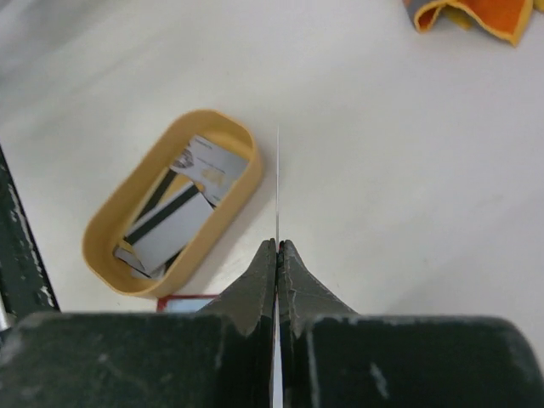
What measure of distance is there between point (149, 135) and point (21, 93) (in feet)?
0.705

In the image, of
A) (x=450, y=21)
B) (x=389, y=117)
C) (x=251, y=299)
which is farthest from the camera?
(x=450, y=21)

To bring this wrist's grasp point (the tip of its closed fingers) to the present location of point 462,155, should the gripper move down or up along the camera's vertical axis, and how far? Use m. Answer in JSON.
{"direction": "up", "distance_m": 0.064}

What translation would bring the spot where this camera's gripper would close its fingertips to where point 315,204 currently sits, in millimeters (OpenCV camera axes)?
(40, -17, 204)

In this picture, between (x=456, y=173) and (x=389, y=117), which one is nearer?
(x=456, y=173)

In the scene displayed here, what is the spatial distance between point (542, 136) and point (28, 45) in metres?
0.651

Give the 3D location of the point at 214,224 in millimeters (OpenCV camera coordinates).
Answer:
(-52, 19, 337)

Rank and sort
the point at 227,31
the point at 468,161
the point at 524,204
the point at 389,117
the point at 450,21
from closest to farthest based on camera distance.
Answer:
the point at 524,204 < the point at 468,161 < the point at 389,117 < the point at 450,21 < the point at 227,31

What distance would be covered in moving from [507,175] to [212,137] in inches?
11.45

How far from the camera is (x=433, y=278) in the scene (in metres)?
0.308

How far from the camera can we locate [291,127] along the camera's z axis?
39.1cm

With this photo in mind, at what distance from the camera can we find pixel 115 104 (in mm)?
453

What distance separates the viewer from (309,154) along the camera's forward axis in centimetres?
37.5

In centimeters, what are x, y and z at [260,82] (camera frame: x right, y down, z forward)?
(-1.3, -14.0, 42.1)

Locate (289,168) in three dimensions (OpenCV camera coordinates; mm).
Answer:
(18, -36, 373)

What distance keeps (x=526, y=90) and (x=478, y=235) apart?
16.3 cm

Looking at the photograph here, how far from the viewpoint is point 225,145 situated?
389 mm

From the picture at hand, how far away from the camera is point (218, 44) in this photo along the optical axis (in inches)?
17.98

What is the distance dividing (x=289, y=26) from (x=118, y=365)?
1.552ft

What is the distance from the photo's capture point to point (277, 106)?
0.404m

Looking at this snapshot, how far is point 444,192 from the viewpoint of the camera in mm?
333

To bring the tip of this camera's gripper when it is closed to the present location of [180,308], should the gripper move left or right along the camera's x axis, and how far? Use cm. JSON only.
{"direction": "left", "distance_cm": 8.5}

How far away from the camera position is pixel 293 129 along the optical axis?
39.0 cm

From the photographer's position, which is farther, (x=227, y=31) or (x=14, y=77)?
(x=14, y=77)

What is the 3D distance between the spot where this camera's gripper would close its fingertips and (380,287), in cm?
19.6

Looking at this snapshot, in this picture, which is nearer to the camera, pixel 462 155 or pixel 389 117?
pixel 462 155

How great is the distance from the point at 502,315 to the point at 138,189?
347 millimetres
